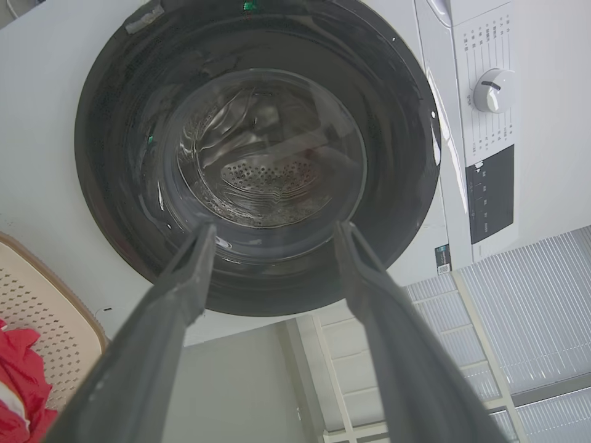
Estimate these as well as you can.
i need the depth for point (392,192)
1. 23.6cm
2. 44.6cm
2.

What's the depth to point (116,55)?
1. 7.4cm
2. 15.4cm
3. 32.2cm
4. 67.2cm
3.

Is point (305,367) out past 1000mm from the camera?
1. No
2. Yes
2.

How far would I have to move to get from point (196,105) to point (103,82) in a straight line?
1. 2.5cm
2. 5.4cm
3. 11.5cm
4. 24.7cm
3.

